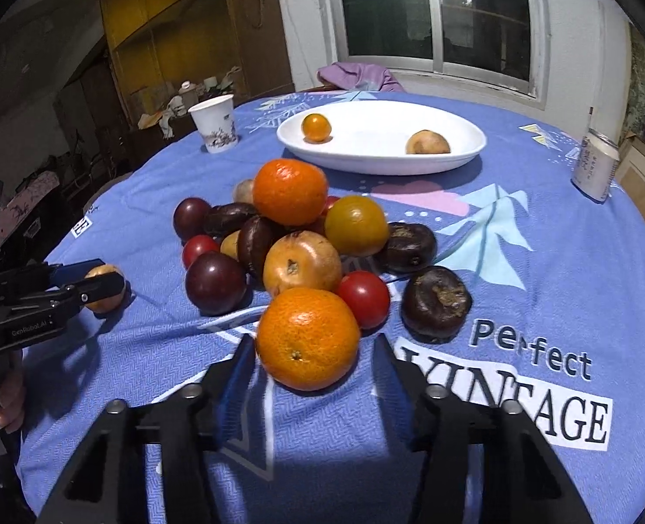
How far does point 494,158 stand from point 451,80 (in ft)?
3.762

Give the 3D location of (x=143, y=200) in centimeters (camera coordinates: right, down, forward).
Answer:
(-24.3, -8.5, 30.1)

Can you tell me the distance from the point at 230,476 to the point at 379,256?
152mm

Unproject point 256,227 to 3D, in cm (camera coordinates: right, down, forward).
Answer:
(-4.0, -2.1, 16.1)

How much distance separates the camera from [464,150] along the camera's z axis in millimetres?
271

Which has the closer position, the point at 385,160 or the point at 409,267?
the point at 409,267

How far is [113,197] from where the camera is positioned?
1.064 feet

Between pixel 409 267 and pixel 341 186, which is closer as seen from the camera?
pixel 409 267

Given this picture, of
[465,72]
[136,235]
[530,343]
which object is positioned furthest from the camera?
[465,72]

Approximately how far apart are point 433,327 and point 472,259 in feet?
0.240

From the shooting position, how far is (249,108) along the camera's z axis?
582mm

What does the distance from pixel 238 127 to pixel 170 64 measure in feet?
5.547

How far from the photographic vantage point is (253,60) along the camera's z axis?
99.7 cm

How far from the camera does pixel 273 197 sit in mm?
147

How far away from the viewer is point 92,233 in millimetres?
272

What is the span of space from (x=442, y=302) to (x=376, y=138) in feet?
0.882

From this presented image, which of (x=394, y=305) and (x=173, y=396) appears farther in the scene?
(x=394, y=305)

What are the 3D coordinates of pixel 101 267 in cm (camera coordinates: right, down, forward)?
(-18.4, 0.3, 16.9)

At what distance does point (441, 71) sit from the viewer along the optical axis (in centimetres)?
106.1

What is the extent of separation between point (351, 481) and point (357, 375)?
54mm

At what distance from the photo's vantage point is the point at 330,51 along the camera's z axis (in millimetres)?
1161

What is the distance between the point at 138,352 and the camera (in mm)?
144

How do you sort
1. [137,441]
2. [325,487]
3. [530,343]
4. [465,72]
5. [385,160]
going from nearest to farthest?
[137,441] → [325,487] → [530,343] → [385,160] → [465,72]
